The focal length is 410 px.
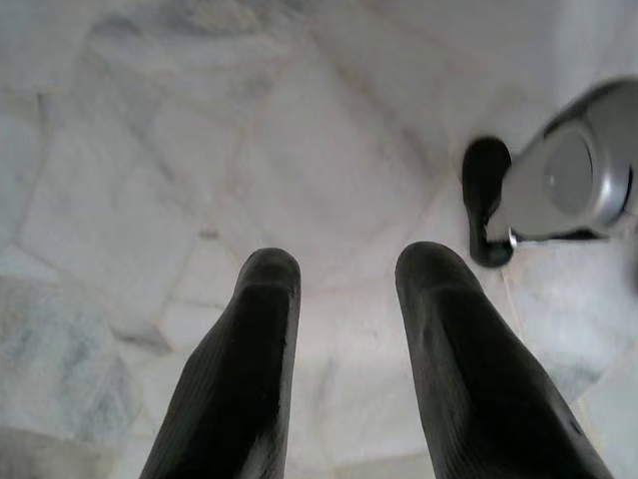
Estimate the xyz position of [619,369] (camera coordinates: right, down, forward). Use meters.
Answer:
(0.455, 0.197, 0.609)

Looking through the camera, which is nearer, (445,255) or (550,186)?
(445,255)

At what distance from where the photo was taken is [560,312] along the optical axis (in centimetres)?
60.9

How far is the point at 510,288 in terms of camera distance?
0.613 metres

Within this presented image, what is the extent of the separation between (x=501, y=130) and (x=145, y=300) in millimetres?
639

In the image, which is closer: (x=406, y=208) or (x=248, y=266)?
(x=248, y=266)

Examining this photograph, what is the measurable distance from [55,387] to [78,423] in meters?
0.082

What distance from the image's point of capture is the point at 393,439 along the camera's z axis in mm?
678

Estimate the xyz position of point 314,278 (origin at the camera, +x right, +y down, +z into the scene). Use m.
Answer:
(-0.006, 0.061, 0.654)

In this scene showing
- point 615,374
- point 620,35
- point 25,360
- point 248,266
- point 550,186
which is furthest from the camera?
point 25,360

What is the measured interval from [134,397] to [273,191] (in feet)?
1.513

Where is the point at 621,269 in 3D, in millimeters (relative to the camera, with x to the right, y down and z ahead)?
(444, 43, 589)

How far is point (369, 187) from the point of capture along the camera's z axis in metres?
0.620

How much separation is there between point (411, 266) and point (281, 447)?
47 millimetres

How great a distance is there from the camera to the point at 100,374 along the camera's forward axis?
748 mm

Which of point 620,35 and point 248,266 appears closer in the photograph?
point 248,266

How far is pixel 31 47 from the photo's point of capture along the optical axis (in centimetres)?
72.2

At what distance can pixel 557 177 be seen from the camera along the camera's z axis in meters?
0.279

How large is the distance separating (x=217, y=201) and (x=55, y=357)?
0.444 meters

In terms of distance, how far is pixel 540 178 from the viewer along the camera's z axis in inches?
12.00

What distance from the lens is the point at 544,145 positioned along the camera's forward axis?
0.294 m

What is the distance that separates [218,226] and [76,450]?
540 mm

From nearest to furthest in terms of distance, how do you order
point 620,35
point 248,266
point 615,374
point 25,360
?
point 248,266 → point 620,35 → point 615,374 → point 25,360
